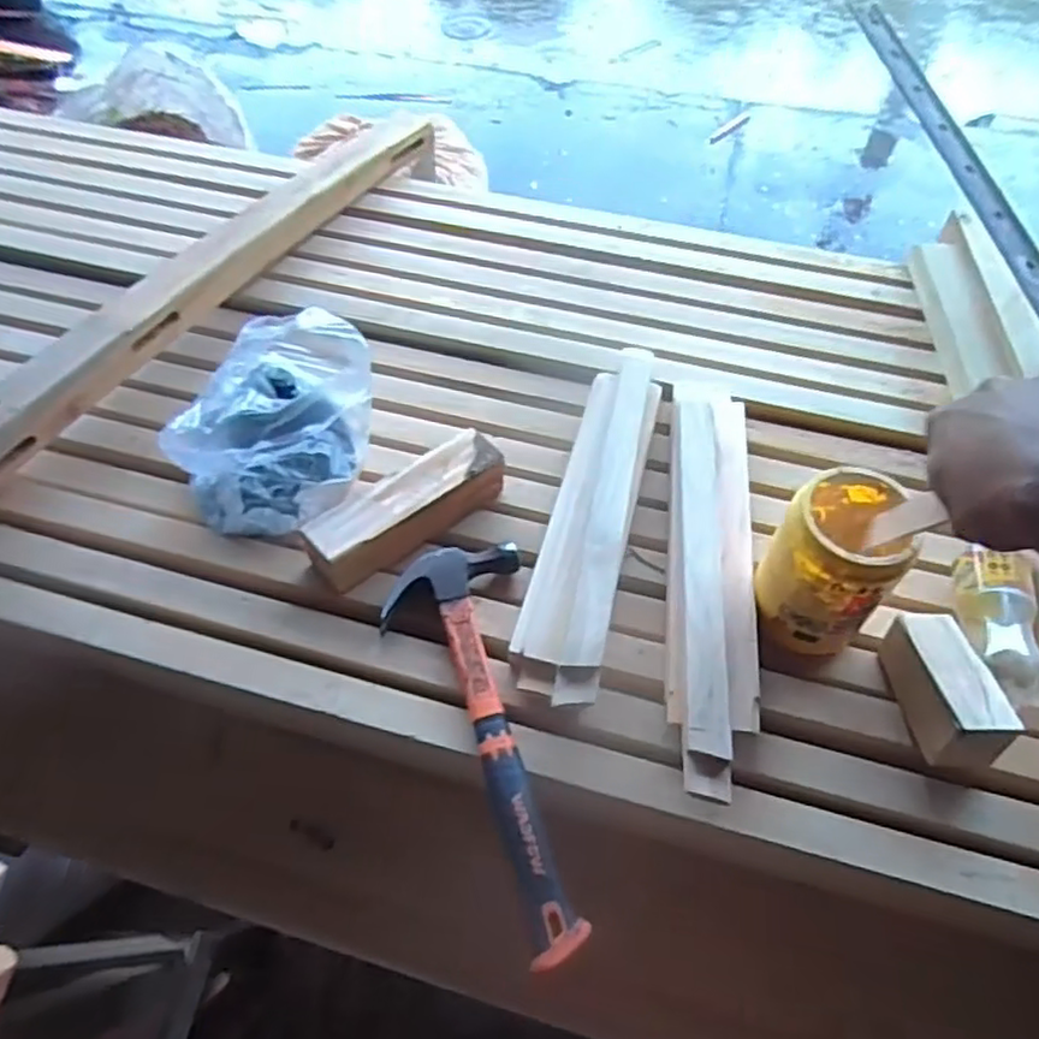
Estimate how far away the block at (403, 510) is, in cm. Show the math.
Edges: (312, 567), (502, 455)
Actual size: about 19.7 cm
Apparent size = sqrt((502 - 312)^2 + (567 - 455)^2) = 221 px
Focal length: about 770 px
Depth = focal length * actual size / apparent size = 770 * 19.7 / 221 = 68.6 cm
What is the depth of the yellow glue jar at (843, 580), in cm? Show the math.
Edges: (882, 474), (787, 656)
Actual size: about 16.2 cm
Apparent size = sqrt((882 - 787)^2 + (656 - 474)^2) = 205 px
Depth = focal length * actual size / apparent size = 770 * 16.2 / 205 = 60.8 cm
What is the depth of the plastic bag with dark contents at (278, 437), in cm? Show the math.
Edges: (265, 316), (265, 538)
Actual size: about 20.4 cm
Apparent size = 538 - 316 = 222 px
Depth = focal length * actual size / apparent size = 770 * 20.4 / 222 = 70.8 cm
